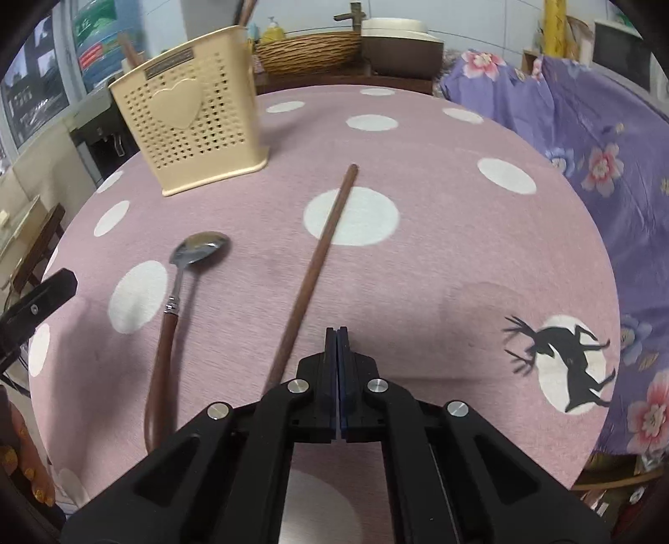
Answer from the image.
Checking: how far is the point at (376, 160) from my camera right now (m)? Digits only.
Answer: 0.237
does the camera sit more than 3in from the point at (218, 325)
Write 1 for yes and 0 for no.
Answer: 1
